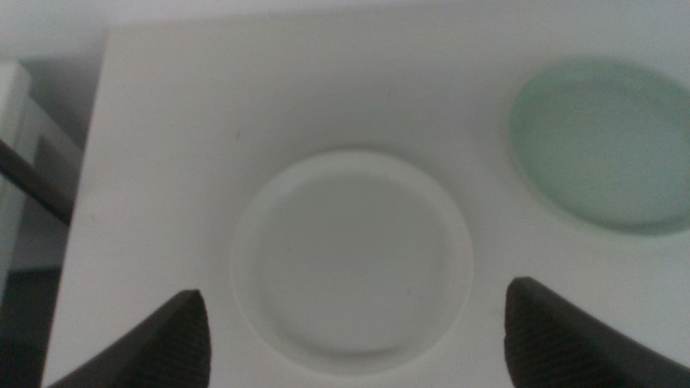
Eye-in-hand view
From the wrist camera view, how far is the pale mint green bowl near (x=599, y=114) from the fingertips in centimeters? 40.2 cm
